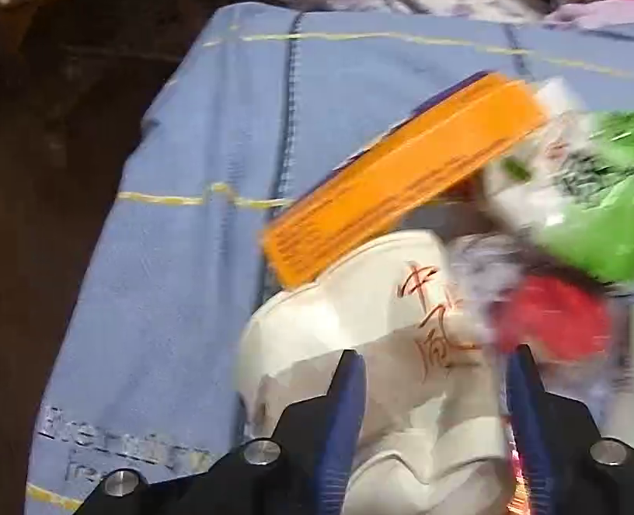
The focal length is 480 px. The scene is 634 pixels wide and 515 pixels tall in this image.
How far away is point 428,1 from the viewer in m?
0.654

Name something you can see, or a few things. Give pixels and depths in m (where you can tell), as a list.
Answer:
- orange box [408, 180]: 0.151 m
- crumpled white paper cup [377, 367]
- blue blanket [387, 74]: 0.286 m
- green packet [602, 188]: 0.149 m

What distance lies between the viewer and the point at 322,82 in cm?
28.7

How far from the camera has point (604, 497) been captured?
60 millimetres

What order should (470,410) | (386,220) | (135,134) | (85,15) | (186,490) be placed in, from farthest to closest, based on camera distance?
1. (85,15)
2. (135,134)
3. (386,220)
4. (470,410)
5. (186,490)

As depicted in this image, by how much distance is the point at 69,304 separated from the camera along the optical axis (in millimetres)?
838

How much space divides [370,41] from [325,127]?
0.094m

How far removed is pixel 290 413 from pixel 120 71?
4.498ft

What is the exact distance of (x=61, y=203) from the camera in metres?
0.980

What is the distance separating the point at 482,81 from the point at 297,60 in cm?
17.4

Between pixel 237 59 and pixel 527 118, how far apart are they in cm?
22.8

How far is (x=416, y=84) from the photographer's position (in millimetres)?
278

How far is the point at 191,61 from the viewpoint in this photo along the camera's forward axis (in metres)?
0.327

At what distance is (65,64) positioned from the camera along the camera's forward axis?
1181 millimetres

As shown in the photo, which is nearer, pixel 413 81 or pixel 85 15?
pixel 413 81

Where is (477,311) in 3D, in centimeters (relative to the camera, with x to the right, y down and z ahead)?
(5.9, 2.0, 16.9)

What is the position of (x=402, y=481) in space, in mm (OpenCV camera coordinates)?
(18, 54, 106)
